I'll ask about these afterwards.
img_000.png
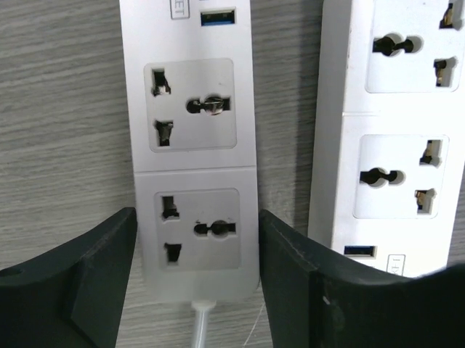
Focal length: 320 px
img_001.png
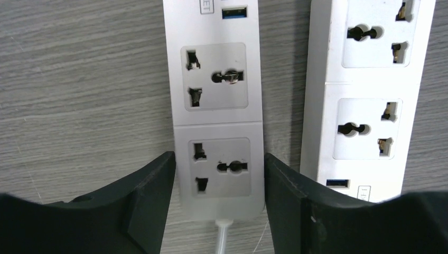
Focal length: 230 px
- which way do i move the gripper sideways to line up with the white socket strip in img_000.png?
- Right
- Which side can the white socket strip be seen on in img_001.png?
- Right
